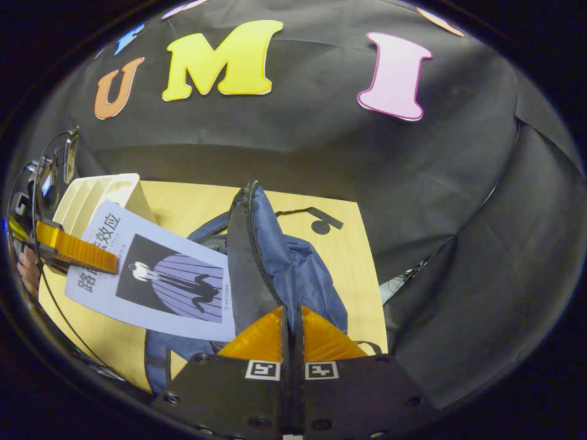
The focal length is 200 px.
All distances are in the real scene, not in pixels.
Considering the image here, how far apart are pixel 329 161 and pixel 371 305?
1.443ft

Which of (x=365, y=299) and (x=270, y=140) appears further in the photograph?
(x=270, y=140)

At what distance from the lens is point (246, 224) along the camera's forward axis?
16.4 cm

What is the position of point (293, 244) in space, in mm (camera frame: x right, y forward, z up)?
(1, 408, -56)

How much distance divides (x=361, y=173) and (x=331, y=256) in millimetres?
294

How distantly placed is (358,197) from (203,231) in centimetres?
50.2

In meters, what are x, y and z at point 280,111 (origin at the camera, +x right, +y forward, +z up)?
(-0.029, 0.442, 0.312)

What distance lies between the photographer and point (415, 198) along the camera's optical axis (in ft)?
1.876

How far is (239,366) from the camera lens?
6.0 cm

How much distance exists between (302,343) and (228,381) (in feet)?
0.162

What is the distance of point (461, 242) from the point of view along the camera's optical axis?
1.830ft

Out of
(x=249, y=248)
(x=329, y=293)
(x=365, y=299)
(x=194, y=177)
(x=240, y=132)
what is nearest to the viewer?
(x=249, y=248)

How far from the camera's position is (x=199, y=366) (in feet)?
0.181

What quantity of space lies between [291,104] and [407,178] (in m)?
0.405

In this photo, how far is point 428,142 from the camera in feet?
1.388

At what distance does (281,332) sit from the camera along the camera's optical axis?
0.100 metres

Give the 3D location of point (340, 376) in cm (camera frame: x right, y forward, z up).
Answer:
(1.9, 5.3, -6.8)

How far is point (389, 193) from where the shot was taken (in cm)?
60.0

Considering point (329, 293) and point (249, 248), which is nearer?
point (249, 248)

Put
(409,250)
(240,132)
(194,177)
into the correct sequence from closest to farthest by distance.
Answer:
(240,132) → (194,177) → (409,250)

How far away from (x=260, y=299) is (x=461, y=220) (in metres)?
0.754

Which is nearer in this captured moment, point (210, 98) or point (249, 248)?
point (249, 248)

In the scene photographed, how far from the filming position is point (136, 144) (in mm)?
528
